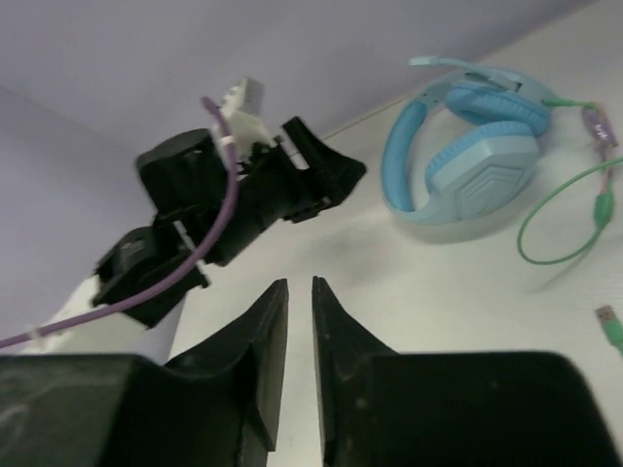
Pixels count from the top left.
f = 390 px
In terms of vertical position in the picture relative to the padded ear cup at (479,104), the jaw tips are further down.
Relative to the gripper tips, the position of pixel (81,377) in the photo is lower.
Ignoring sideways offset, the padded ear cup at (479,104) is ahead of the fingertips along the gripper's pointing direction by 26.9 cm.
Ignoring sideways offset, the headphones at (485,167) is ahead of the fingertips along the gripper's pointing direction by 18.7 cm.
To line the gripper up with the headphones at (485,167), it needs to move 16.1 cm to the right.
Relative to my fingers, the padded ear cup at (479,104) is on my right.
